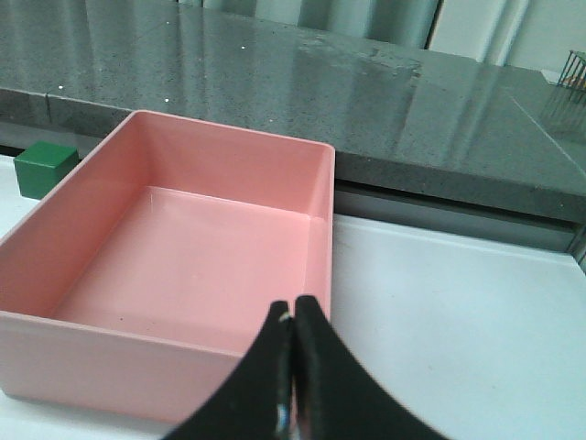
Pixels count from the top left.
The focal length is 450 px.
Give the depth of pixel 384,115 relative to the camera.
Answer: about 26.5 inches
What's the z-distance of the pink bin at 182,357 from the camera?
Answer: about 10.9 inches
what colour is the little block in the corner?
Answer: dark green
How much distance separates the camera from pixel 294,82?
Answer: about 28.8 inches
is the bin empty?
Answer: yes, it's empty
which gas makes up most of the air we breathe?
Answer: nitrogen
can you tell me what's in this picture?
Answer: an empty pink bin sits on a white surface with a small green block beside it, a dark stone-like counter behind, and dark gripper fingers poking in at the bottom.
